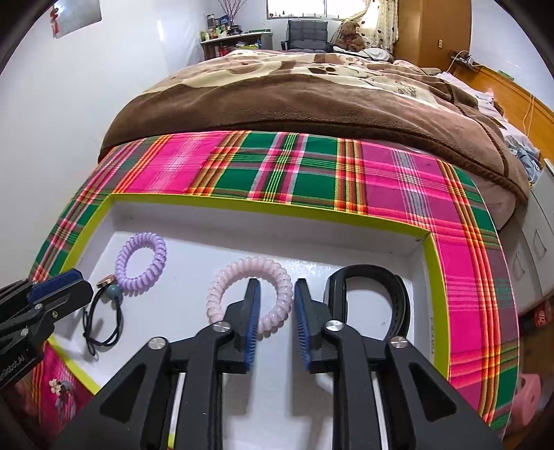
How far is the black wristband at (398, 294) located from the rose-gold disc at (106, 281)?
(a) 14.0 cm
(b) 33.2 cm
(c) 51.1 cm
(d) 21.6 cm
(d) 21.6 cm

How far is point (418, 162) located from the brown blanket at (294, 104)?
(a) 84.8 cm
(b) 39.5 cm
(b) 39.5 cm

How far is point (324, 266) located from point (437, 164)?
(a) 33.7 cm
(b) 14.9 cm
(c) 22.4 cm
(c) 22.4 cm

